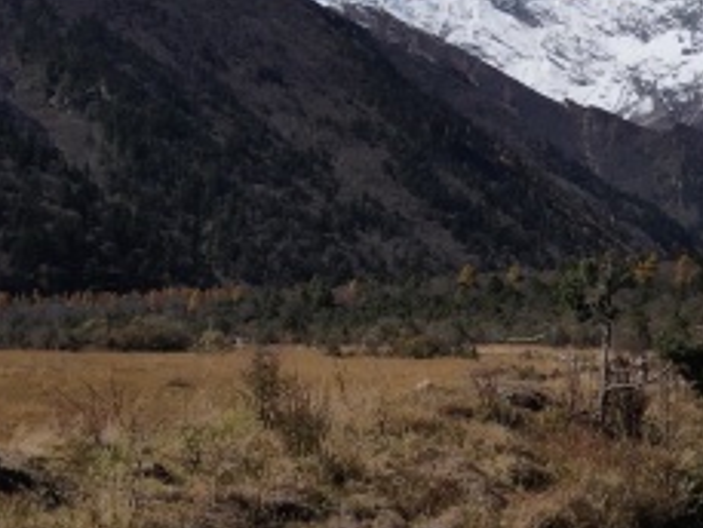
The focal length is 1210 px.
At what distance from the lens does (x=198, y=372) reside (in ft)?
211

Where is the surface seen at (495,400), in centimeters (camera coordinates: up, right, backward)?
(-281, 297, -2443)

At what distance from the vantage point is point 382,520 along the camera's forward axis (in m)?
14.4

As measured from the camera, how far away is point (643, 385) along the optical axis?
27.6 meters

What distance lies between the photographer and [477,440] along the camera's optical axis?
20250 millimetres

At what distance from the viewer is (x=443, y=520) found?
48.1 feet

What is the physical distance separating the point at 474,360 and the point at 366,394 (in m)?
48.8

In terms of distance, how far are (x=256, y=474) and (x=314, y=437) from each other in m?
2.23

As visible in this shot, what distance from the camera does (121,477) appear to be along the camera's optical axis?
532 inches

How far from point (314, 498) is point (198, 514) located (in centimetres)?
232

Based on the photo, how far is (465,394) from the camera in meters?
26.2

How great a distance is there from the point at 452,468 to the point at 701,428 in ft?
43.3

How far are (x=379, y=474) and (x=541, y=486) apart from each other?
3.00m

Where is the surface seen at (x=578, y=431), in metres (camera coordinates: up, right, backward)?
(-3.29, 4.46, -23.15)

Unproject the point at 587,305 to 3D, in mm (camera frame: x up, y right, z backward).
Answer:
(-1046, 5928, -29732)

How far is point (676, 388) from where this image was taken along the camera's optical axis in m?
34.0

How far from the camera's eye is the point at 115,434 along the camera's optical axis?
52.5ft
